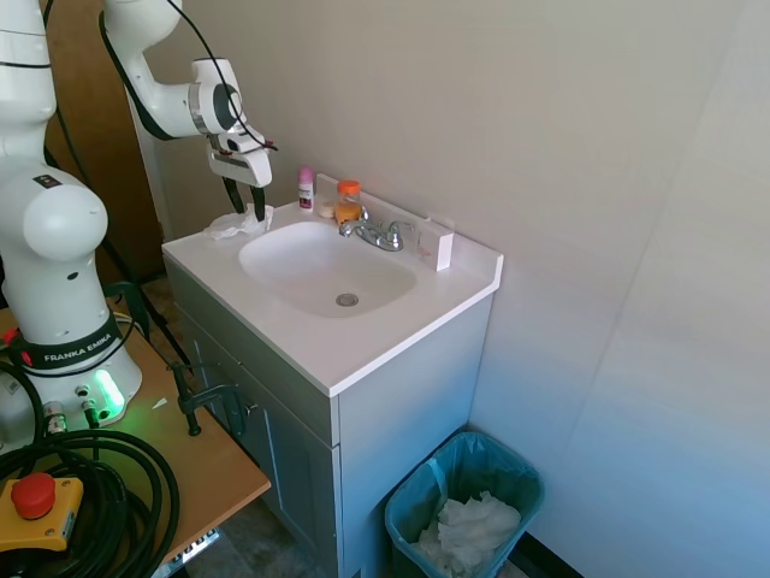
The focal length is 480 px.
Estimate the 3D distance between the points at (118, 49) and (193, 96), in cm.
14.1
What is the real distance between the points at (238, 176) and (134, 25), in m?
0.385
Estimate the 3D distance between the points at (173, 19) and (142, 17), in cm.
4.6
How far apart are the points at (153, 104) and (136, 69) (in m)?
0.076
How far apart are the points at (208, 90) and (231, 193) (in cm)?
29.5
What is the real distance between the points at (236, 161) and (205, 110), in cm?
17.1
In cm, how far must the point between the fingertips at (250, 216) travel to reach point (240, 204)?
4.5
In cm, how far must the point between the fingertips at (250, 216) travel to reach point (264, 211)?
5.6
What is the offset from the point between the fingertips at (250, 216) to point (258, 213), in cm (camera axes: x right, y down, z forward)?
3.0, 0.2, -4.8
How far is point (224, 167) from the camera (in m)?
1.090
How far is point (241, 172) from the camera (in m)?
1.049
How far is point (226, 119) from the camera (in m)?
0.907
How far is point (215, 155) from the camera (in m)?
1.096
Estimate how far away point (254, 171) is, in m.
1.005
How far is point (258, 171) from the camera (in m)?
1.010
